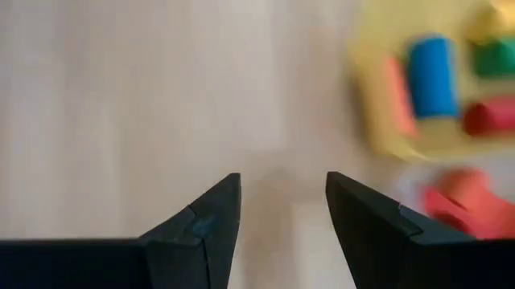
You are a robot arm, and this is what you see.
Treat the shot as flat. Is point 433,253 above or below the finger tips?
In the shot, point 433,253 is below the finger tips.
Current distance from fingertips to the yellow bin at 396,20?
That's about 0.210 meters.
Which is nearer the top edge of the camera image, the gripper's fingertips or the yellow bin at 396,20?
The yellow bin at 396,20 is nearer the top of the camera image than the gripper's fingertips.
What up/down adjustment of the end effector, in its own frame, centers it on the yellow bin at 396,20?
Shift 0.079 meters up.
